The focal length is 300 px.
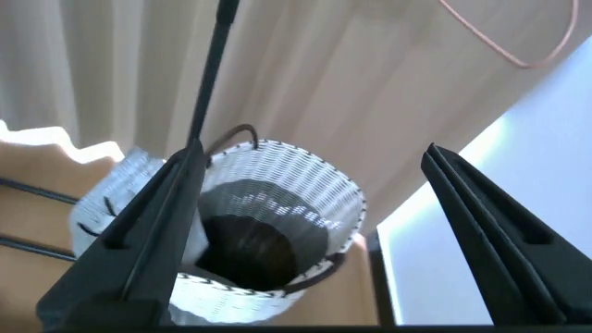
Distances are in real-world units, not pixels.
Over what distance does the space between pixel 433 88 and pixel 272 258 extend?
678mm

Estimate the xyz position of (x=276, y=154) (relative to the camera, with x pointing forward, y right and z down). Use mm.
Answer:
(736, -44, -27)

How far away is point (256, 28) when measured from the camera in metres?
0.741

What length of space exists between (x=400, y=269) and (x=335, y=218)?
402 millimetres

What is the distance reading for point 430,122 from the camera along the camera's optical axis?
2.963ft

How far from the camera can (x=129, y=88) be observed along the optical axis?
84.3 centimetres

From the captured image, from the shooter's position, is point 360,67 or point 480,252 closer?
point 480,252

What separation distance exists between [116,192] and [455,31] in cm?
81.9

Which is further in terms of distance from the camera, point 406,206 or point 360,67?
point 406,206

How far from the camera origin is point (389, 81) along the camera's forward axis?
0.855m

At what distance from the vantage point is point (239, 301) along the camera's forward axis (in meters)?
0.460

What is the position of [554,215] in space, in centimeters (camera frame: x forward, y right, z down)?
(65.8, 57.3, 10.8)

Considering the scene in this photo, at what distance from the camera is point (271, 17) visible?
730 millimetres

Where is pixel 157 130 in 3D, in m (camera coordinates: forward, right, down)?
(0.963, -0.437, -0.112)

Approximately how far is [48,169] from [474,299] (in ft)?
3.891

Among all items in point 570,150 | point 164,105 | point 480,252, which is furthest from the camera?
point 164,105

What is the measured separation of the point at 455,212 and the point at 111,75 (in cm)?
93.1

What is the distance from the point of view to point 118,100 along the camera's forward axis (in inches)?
34.80

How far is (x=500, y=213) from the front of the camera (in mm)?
128

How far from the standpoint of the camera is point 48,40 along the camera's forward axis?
716 millimetres

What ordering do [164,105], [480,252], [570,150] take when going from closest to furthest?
[480,252] → [570,150] → [164,105]

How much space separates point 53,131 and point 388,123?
1.024m
